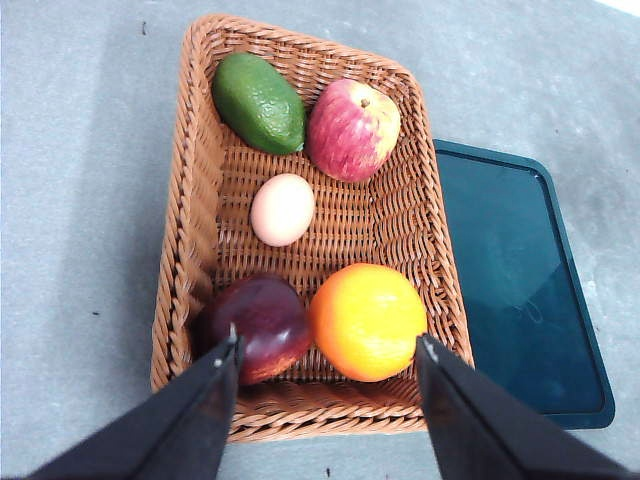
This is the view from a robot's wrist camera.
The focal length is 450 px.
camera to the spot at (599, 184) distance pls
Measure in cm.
Somewhere near 53.4 centimetres.
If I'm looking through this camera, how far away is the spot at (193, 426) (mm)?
About 89 millimetres from the camera.
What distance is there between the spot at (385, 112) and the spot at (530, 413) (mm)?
Somewhere around 285 millimetres.
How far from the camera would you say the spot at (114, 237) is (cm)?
Looks like 31.2 centimetres.
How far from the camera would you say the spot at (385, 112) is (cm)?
The depth is 34.0 centimetres.
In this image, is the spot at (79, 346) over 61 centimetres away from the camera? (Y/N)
N
